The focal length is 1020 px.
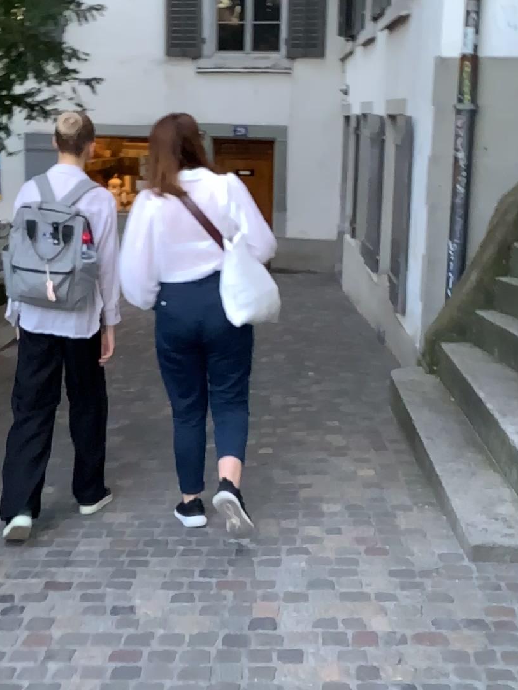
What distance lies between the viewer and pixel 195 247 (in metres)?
3.87

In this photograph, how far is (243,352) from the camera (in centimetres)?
406

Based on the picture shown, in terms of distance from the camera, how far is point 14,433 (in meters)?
4.13

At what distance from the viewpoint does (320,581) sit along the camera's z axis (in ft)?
11.8

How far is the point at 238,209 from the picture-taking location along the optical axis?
3866mm

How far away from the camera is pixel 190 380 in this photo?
4.04m

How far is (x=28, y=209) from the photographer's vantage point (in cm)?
394

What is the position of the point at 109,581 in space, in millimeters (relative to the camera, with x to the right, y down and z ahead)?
(-530, 837, 3643)

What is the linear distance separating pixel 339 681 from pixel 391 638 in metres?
0.31

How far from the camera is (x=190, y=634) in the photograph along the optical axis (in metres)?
3.22

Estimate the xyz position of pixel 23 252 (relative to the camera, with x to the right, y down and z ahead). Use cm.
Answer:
(-92, -36, 394)

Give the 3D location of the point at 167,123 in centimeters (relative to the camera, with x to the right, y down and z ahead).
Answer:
(-36, -86, 389)

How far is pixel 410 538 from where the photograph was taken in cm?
398
